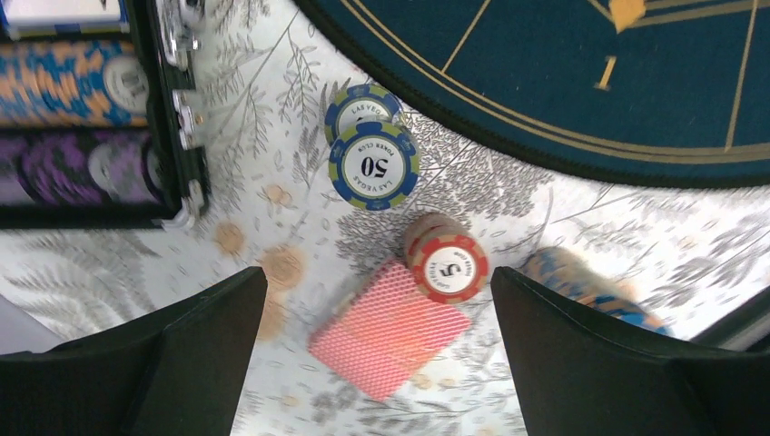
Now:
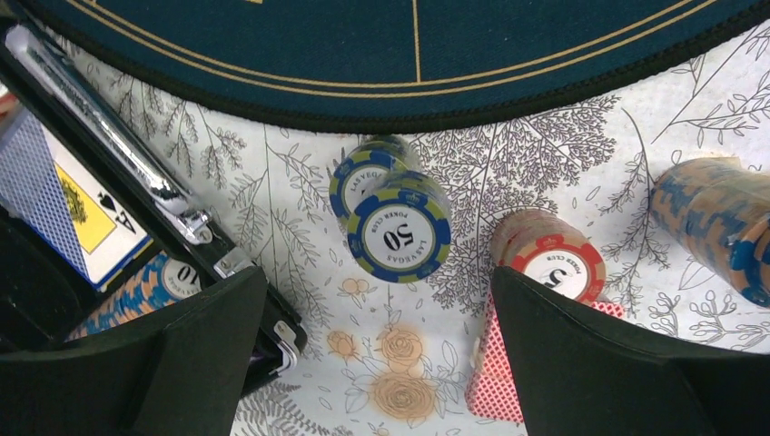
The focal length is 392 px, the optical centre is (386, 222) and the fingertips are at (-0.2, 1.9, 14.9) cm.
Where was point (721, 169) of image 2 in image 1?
[579, 263]
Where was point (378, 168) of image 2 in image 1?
[383, 109]
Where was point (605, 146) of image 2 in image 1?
[525, 206]
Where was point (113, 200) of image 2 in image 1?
out of view
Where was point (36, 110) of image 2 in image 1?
out of view
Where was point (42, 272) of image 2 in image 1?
out of view
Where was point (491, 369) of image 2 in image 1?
[350, 322]
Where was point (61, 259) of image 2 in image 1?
out of view
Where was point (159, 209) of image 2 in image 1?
[157, 5]
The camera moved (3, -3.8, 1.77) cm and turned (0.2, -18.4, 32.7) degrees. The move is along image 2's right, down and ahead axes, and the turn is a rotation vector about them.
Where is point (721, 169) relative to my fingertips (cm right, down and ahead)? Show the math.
In image 1: (579, 263)
Lens distortion: small
Corrected for the turn = (579, 263) rotated by (-0.2, 18.4, -32.7) degrees = (754, 94)
Shift in y = 94 − 169 = -75 px
Pixels from centre = 94 − 222 = -128 px
Depth = (focal length × move down − pixels from centre × move ahead) / shift = (392 × (-3.8) − (-128) × 1.77) / (-75) = (-1489.6 − (-226.56)) / (-75) = -1263.04 / (-75) = 16.8 cm
Right of the camera ≈ 14.6 cm
Down from the camera ≈ -2.3 cm
Offset = (right, down, depth) − fingertips = (14.6, -2.3, 16.8) − (-0.2, 1.9, 14.9) = (14.8, -4.2, 1.9) cm
Would the fingertips close on that exact spot? no
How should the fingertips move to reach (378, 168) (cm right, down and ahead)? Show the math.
In image 1: (383, 109)
Lens distortion: small
Corrected for the turn = (383, 109) rotated by (-0.2, 18.4, -32.7) degrees = (442, 92)
Shift in y = 92 − 168 = -76 px
Pixels from centre = 92 − 222 = -130 px
Depth = (focal length × move down − pixels from centre × move ahead) / shift = (392 × (-3.8) − (-130) × 1.77) / (-76) = (-1489.6 − (-230.1)) / (-76) = -1259.5 / (-76) = 16.6 cm
Right of the camera = (x − centre x) × depth / focal length = (378 − 386) × 16.6 / 392 = -0.3 cm
Down from the camera = (y − centre y) × depth / focal length = (168 − 222) × 16.6 / 392 = -2.3 cm
Offset = (right, down, depth) − fingertips = (-0.3, -2.3, 16.6) − (-0.2, 1.9, 14.9) = (-0.1, -4.2, 1.7) cm
Would the fingertips close on that exact spot? no
